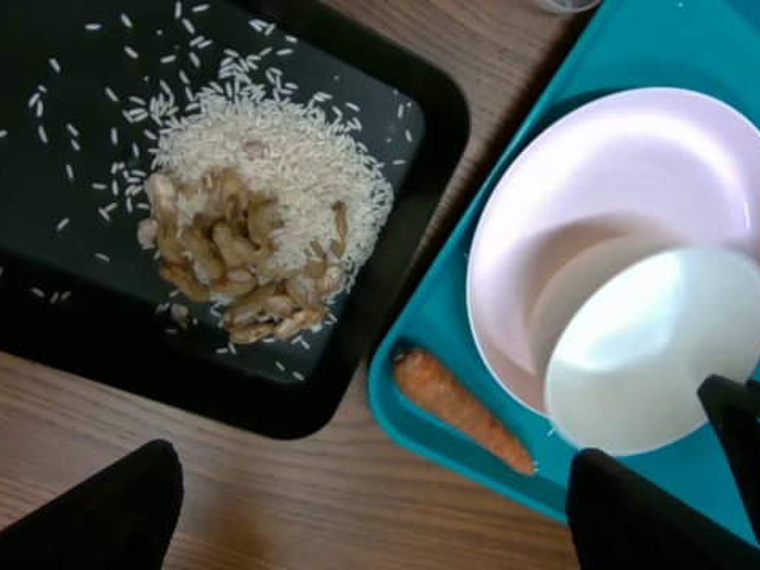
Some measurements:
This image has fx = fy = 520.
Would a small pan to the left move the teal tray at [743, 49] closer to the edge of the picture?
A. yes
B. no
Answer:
A
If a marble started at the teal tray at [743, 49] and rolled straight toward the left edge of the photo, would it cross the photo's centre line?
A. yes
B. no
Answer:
A
